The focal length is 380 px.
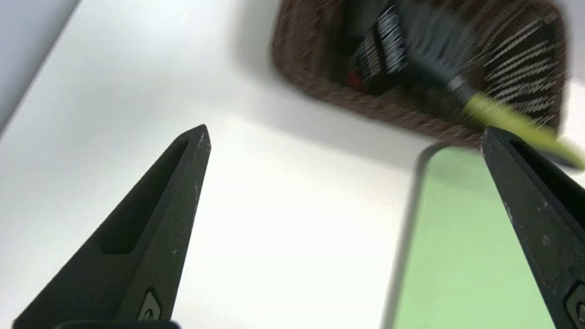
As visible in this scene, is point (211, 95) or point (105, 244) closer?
point (105, 244)

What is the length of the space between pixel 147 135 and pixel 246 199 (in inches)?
4.87

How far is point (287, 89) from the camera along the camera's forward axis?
1.457 feet

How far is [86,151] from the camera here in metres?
0.40

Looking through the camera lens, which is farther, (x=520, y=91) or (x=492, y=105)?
(x=520, y=91)

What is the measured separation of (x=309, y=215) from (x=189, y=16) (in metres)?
0.27

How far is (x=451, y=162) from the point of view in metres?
0.44

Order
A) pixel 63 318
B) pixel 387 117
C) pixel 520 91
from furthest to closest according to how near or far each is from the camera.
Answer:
pixel 520 91
pixel 387 117
pixel 63 318

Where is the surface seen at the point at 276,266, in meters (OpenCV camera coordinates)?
(-0.015, 0.103, 0.395)

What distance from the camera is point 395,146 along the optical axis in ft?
1.45

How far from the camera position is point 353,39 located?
16.86 inches

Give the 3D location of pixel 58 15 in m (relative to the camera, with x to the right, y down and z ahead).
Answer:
(-0.253, -0.162, 0.422)

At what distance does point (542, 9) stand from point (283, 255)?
0.39 metres

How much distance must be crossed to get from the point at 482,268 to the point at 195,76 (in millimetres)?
387

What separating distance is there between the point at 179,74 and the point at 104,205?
15.8cm

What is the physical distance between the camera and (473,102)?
0.36 metres

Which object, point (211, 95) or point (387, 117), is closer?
point (387, 117)

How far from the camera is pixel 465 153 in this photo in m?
0.44

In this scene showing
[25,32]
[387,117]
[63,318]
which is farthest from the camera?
[25,32]

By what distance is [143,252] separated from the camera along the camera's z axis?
0.252ft

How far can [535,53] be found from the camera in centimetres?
41.2

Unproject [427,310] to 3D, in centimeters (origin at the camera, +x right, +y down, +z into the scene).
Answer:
(14.3, 15.4, 40.0)

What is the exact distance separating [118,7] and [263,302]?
36.4 cm
